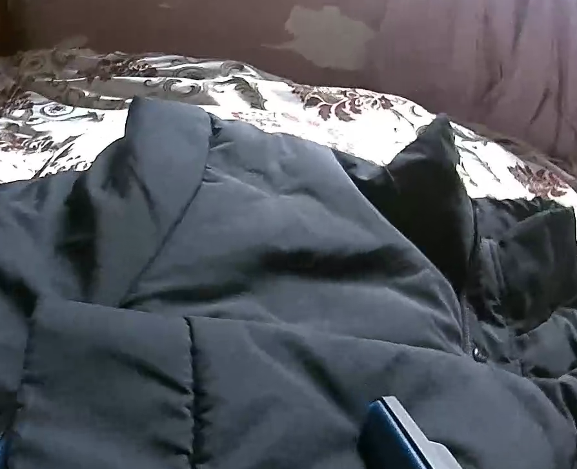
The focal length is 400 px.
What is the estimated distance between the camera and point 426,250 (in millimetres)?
253

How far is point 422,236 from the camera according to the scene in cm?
25.4

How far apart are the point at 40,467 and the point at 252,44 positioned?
3.518 feet

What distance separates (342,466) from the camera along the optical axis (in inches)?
3.74

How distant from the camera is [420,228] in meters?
0.254

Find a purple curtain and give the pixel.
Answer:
(508, 22)

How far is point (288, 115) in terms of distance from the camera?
25.49 inches

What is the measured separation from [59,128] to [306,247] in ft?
1.757

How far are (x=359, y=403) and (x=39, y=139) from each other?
0.556 m

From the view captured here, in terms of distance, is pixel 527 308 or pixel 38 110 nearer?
pixel 527 308

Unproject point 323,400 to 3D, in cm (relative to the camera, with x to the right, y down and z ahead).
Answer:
(1.2, 4.9, 11.1)

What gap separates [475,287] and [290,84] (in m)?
0.553

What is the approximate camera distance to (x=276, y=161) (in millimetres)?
219

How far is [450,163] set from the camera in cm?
26.2

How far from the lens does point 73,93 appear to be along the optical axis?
655mm

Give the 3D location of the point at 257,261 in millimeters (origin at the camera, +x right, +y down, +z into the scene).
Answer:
(-13, 11, 163)

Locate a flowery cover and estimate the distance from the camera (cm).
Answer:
(44, 125), 54.0 cm

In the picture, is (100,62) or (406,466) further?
(100,62)

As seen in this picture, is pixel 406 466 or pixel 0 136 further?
pixel 0 136
